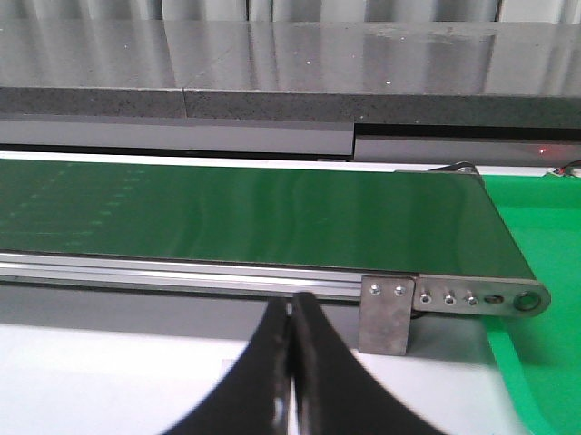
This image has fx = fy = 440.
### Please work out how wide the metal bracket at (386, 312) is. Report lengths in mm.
About 33 millimetres.

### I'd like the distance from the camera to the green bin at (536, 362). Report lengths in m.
About 0.304 metres.

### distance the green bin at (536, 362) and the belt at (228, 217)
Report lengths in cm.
About 24.2 centimetres.

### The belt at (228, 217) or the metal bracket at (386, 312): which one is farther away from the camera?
The belt.

